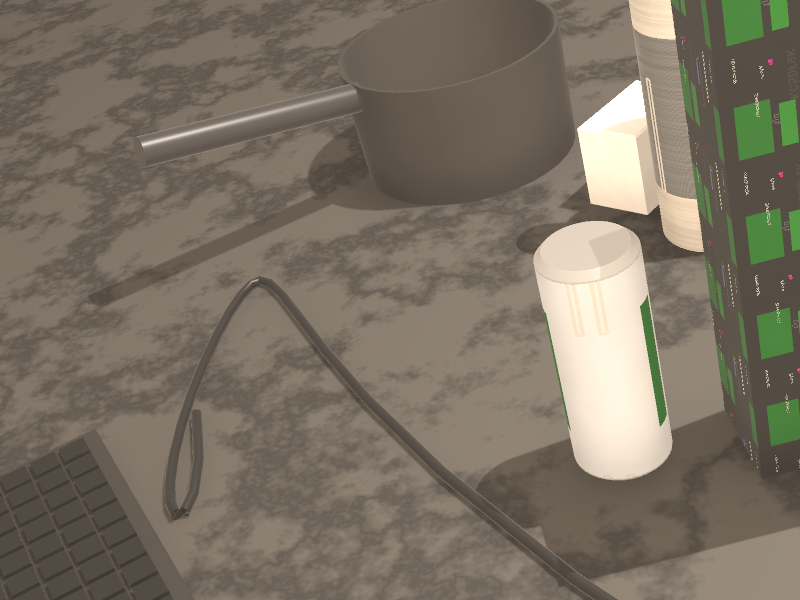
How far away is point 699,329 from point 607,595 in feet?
0.731

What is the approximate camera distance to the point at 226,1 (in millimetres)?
1518

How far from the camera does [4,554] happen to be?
2.510ft

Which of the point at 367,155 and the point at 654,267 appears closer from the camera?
the point at 654,267

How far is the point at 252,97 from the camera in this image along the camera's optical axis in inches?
50.10

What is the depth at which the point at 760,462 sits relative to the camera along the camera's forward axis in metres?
0.692

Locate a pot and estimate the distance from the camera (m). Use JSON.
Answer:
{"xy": [431, 126], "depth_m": 0.978}

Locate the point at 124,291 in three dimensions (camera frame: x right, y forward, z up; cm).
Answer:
(-20.6, 102.0, 0.6)

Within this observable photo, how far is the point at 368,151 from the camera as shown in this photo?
103.9 centimetres

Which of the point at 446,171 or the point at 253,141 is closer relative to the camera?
the point at 446,171

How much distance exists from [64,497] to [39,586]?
0.238 ft

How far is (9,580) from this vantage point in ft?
2.442

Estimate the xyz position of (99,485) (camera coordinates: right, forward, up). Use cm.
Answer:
(-17.6, 79.8, -10.8)

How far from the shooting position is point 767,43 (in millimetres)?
573

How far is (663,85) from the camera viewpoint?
0.829 m

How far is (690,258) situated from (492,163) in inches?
7.09

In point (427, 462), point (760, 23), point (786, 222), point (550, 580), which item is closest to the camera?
point (760, 23)

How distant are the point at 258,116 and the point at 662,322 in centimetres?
32.5
